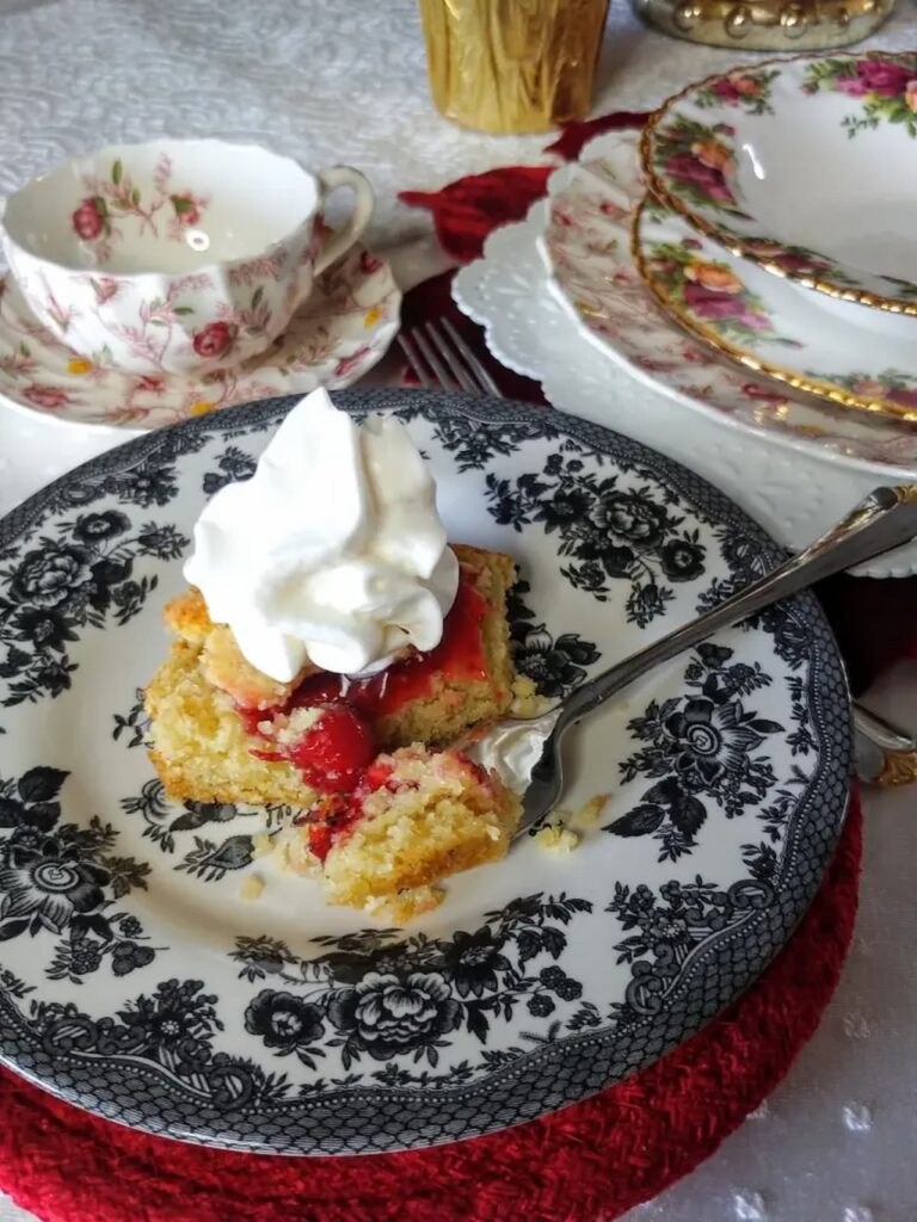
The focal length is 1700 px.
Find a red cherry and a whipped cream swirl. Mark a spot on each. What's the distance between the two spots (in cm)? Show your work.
Red cherry: pixel (334, 751), depth ≈ 37.2 cm
Whipped cream swirl: pixel (326, 549), depth ≈ 36.8 cm
Difference across the image ≈ 4.4 cm
Depth difference = 37.2 - 36.8 = 0.4 cm
Total distance = √(difference across the image² + depth difference²) = √(4.4² + 0.4²) = 4.4 cm
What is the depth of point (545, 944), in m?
0.339
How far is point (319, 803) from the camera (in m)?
0.377
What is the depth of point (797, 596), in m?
0.390
